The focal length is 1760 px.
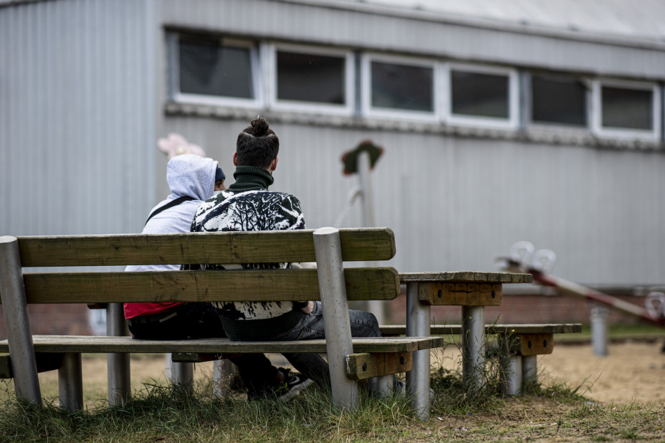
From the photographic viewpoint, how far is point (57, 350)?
8775 millimetres

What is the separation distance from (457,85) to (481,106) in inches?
26.3

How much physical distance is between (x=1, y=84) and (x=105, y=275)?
56.1ft

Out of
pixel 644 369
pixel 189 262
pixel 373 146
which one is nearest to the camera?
pixel 189 262

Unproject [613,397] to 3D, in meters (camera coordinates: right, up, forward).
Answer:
(2.03, -1.27, 12.64)

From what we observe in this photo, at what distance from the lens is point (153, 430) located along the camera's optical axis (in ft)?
28.0

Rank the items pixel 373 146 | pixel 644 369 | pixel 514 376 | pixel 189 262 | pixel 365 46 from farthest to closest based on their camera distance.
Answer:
pixel 365 46 → pixel 373 146 → pixel 644 369 → pixel 514 376 → pixel 189 262

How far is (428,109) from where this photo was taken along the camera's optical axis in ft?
88.9

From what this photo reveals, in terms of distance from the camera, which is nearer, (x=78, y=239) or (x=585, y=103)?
(x=78, y=239)

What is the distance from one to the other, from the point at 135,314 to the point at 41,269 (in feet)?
50.0

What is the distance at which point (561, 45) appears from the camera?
2849 centimetres

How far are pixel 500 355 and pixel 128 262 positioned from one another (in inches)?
94.9

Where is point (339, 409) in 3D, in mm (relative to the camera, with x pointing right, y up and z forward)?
(30, -861, 8038)

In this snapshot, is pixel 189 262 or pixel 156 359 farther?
pixel 156 359

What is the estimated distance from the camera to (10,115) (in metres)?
24.8

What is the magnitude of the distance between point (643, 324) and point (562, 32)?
18.1 feet

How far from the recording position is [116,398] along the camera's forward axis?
979 centimetres

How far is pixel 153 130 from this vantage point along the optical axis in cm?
2336

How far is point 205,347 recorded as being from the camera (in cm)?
811

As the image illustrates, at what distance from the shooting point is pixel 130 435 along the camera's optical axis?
840 cm

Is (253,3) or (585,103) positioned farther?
(585,103)

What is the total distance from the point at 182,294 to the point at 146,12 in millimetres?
15590

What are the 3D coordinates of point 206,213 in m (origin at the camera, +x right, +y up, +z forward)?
(-0.61, 0.04, 8.54)
